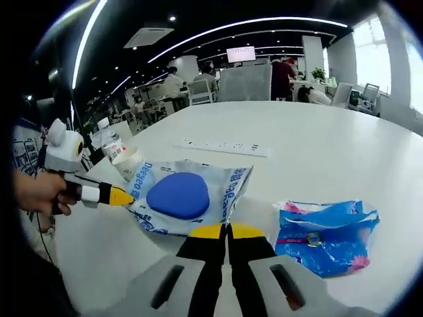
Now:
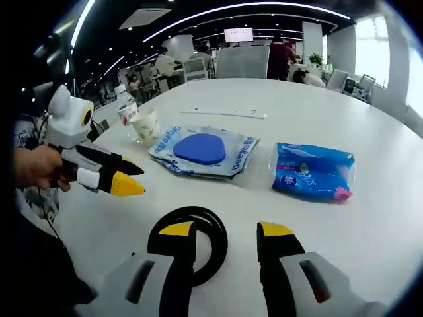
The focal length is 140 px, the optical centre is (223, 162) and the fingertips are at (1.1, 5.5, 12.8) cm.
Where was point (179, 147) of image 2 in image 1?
[152, 195]
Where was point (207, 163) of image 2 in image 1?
[187, 217]
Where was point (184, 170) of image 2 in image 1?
[157, 229]
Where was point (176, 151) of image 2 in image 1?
[149, 201]
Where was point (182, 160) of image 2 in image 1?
[156, 214]
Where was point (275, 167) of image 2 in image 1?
[276, 241]
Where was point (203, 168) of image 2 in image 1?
[182, 226]
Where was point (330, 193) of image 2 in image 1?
[344, 266]
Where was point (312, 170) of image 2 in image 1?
[324, 240]
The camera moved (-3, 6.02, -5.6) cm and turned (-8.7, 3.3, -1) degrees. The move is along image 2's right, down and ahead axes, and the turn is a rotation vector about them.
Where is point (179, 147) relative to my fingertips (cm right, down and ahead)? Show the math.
Same point in image 1: (152, 195)
Lens distortion: too large to triangulate
Depth by eye ≈ 28.6 cm
Right of the camera ≈ -9.4 cm
Down from the camera ≈ -3.1 cm
Offset = (right, down, depth) - fingertips = (-9.4, -3.1, 28.6) - (1.1, 5.5, 12.8) = (-10.5, -8.6, 15.8) cm
Between the fingers? no
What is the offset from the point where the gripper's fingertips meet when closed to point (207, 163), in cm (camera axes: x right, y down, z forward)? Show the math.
Same point in image 1: (187, 217)
Lens distortion: too large to triangulate
Depth by eye ≈ 24.7 cm
Right of the camera = (x - centre x) × depth / focal length = (207 - 223) × 24.7 / 140 = -2.8 cm
Down from the camera = (y - centre y) × depth / focal length = (163 - 162) × 24.7 / 140 = 0.2 cm
Offset = (right, down, depth) - fingertips = (-2.8, 0.2, 24.7) - (1.1, 5.5, 12.8) = (-3.9, -5.3, 11.9) cm
Between the fingers? no
